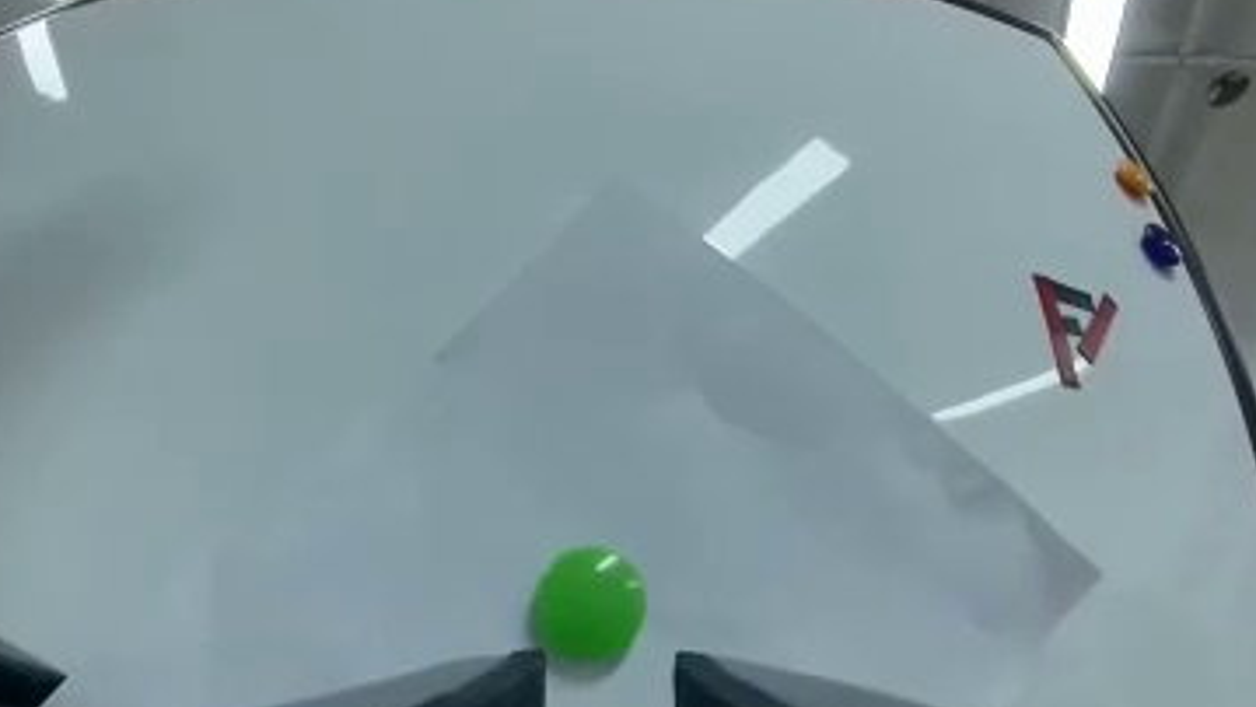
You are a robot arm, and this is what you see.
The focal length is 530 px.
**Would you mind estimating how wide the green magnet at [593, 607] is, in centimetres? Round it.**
3 centimetres, roughly.

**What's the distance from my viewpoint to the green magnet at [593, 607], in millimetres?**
Estimated at 137 millimetres.

